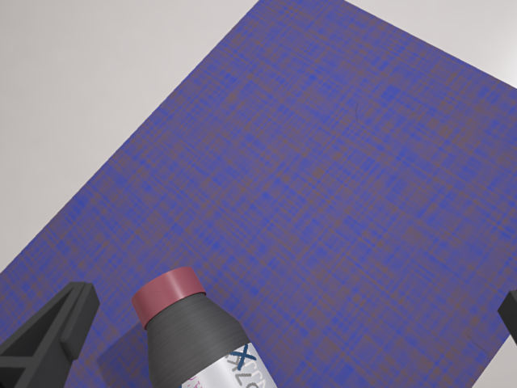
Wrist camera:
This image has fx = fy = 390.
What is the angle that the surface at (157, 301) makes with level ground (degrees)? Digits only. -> 0
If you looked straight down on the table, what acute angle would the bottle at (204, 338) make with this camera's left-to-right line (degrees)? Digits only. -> 57
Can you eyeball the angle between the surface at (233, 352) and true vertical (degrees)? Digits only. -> 38
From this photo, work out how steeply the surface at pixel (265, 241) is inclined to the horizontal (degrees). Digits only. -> 0
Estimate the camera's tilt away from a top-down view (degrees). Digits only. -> 21
